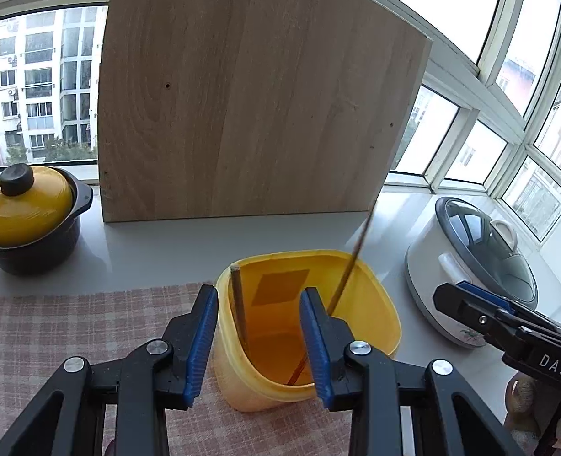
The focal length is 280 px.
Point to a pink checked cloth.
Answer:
(5, 346)

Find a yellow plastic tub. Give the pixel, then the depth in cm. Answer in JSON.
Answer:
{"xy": [366, 314], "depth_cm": 24.9}

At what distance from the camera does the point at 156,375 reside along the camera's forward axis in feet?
0.22

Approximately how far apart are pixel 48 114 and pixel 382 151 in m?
0.64

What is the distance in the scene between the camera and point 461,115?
731 mm

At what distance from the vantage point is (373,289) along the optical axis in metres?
0.25

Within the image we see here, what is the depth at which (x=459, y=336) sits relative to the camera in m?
0.37

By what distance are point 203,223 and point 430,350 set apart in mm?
424

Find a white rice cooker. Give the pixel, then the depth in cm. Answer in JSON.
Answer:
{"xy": [472, 268], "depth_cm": 32.6}

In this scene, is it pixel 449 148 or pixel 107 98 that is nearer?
pixel 107 98

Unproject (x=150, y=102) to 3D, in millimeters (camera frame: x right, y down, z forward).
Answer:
(-161, -159, 301)

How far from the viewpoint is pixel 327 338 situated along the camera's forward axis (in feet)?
0.28

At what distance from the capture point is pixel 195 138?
362mm

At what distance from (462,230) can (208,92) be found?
1.529 ft

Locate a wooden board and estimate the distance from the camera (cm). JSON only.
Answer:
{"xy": [257, 85], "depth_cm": 35.2}

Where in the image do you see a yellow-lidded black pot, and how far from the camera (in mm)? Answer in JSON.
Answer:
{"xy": [28, 227], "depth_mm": 219}

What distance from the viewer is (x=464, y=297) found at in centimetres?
14.2

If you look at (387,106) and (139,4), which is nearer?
(139,4)

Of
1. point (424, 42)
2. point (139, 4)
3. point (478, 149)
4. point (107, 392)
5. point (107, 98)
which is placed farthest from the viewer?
point (478, 149)

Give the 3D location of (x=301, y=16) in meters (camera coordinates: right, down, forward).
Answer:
(0.036, -0.290, 0.309)

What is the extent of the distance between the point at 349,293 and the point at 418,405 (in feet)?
0.68

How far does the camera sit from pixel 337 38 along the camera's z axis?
349 mm
